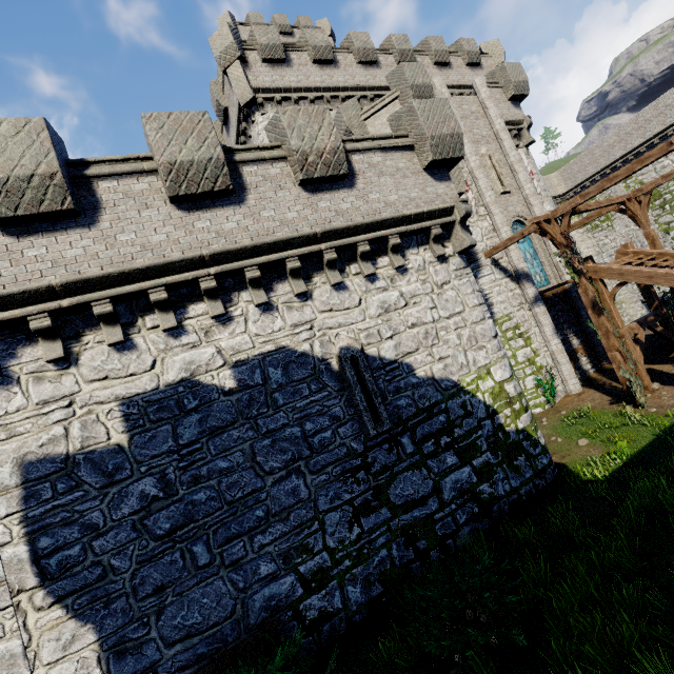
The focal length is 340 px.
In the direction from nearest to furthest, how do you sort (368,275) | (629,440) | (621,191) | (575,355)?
1. (368,275)
2. (629,440)
3. (575,355)
4. (621,191)

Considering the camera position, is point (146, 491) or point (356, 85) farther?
point (356, 85)

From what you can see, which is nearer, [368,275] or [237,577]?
[237,577]

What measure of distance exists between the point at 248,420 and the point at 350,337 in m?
3.13

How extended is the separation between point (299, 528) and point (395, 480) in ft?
8.09

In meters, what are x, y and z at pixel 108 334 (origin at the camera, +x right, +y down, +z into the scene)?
(-4.49, -0.05, 6.64)

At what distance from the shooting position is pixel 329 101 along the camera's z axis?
63.5 feet

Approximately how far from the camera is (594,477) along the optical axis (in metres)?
9.01

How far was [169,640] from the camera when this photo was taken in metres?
6.05

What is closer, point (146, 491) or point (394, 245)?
point (146, 491)

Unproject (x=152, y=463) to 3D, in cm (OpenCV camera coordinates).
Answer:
(-359, 246, 654)

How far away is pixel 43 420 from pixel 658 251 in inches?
822

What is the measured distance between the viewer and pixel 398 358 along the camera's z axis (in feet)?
29.1

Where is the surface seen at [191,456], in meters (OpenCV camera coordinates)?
(-2.94, 2.41, 6.79)

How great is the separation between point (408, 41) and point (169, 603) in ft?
96.5

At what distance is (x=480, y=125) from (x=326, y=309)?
16587 millimetres

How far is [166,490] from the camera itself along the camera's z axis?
6.53 metres

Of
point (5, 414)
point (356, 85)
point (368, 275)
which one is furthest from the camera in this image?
point (356, 85)

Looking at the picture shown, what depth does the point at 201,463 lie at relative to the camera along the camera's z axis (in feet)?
22.4

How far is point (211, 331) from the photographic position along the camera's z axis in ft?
24.4

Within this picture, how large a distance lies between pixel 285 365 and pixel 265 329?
3.21ft

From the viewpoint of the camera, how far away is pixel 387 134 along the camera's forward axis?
9766 mm

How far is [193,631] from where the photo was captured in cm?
619
